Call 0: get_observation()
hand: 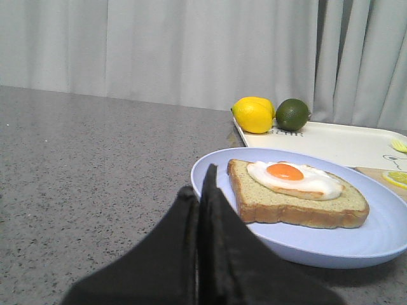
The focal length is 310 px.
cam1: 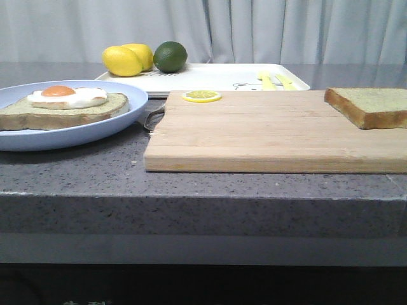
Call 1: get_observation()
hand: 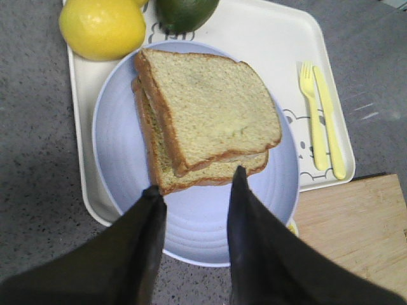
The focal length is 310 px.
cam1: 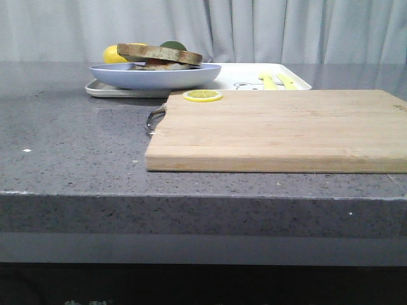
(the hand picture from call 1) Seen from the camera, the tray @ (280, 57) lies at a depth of 445 millimeters.
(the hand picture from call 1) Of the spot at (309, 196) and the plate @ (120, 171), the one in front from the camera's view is the plate @ (120, 171).
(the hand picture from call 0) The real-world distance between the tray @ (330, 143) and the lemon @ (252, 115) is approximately 168 millimeters.
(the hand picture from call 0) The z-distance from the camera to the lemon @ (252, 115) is 585 millimeters.
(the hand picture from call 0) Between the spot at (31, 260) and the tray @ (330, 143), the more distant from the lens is the tray @ (330, 143).
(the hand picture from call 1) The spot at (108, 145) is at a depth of 255 millimeters.
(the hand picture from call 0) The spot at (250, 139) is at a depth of 571 millimeters.
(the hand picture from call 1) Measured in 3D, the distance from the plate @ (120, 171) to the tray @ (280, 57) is 292 millimeters.
